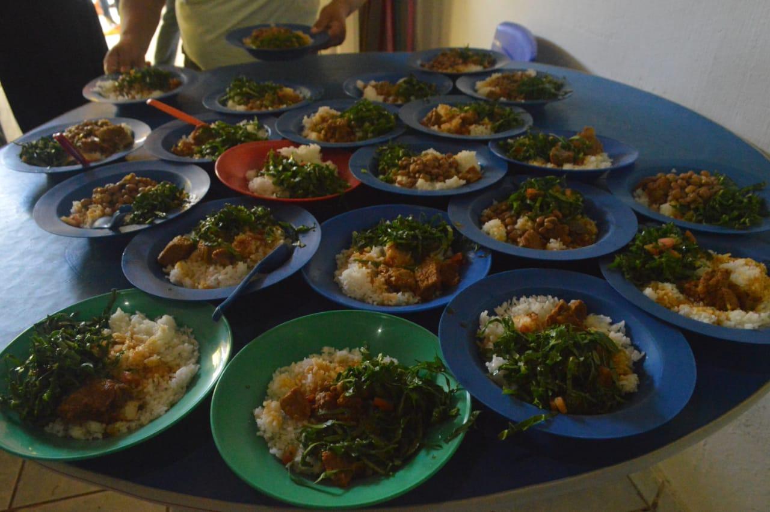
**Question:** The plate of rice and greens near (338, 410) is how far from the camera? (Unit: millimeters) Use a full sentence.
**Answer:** The plate of rice and greens near (338, 410) sits 603 mm from the camera.

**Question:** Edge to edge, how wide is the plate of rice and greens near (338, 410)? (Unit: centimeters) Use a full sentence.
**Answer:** In reality, the plate of rice and greens near (338, 410) is 23.8 cm wide.

